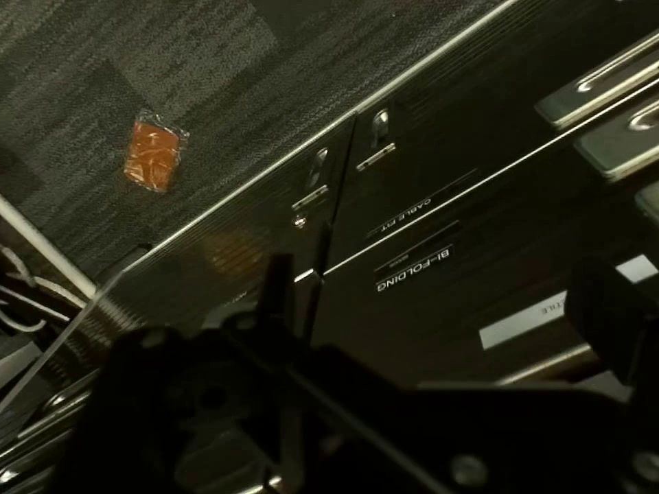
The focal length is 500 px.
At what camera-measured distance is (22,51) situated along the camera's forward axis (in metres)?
1.070

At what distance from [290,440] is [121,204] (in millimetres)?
1217

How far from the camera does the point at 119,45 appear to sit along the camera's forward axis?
1041 mm

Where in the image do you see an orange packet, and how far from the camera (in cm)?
[154, 154], 114.1 cm

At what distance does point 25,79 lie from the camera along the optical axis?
1097 mm

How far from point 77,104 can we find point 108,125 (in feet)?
0.244

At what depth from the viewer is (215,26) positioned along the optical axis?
3.287 feet

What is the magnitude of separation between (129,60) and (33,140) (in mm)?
313

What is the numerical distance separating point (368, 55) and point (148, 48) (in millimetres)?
449

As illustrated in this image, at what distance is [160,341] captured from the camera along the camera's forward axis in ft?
0.348

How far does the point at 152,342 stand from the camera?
10.5cm

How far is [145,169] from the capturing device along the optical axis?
116.0 centimetres

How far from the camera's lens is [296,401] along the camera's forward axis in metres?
0.091

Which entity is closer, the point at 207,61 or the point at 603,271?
the point at 603,271

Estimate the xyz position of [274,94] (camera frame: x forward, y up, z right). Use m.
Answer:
(1.048, 0.317, -0.114)

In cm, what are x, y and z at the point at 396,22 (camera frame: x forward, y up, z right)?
(95.8, 42.8, 12.8)

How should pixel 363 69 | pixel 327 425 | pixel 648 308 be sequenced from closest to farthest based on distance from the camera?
pixel 327 425, pixel 648 308, pixel 363 69
